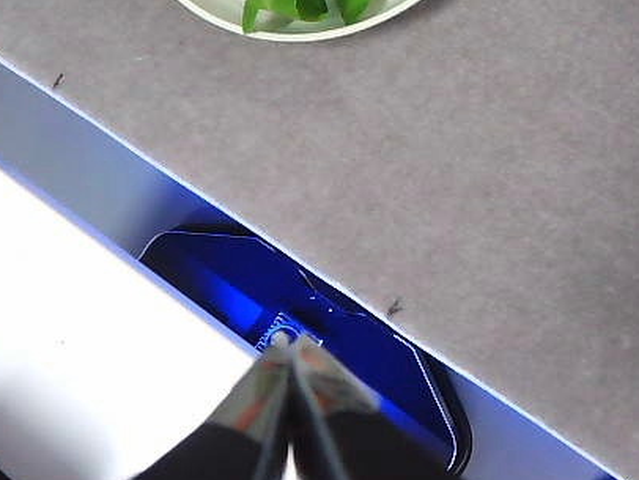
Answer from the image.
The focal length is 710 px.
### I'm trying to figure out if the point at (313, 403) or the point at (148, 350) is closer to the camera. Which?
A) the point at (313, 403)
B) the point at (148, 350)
A) the point at (313, 403)

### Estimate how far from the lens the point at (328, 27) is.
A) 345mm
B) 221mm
A) 345mm

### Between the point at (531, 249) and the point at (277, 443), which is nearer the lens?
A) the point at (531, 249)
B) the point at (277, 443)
B) the point at (277, 443)

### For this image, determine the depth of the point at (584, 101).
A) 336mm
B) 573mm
A) 336mm

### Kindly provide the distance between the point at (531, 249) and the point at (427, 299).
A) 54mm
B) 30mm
A) 54mm

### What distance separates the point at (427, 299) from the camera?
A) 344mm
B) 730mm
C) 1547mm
A) 344mm

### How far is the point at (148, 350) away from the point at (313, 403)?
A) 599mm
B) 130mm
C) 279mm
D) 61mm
C) 279mm

